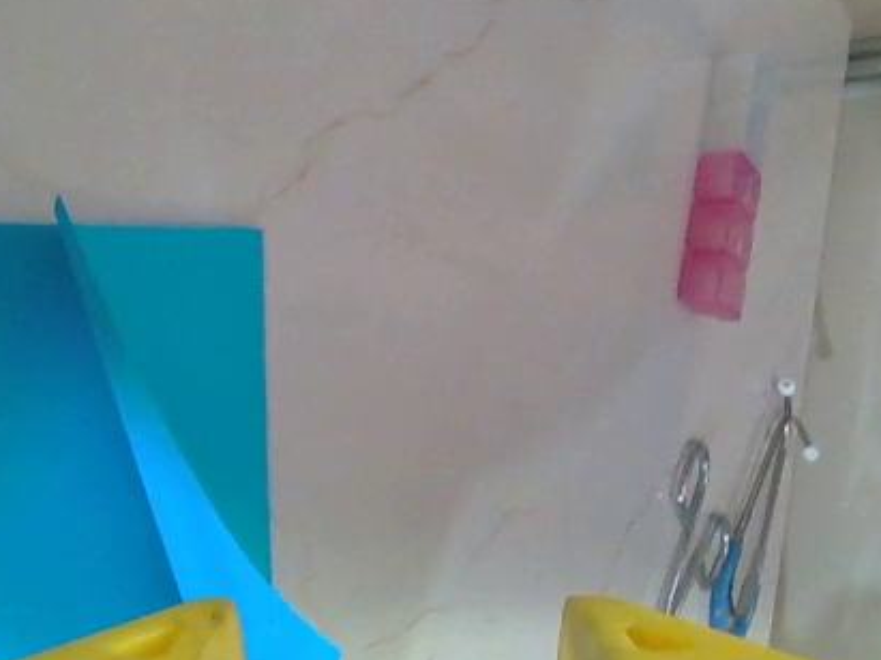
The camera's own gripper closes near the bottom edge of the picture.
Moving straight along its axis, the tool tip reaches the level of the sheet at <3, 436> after 8 cm.
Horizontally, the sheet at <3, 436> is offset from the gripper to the left.
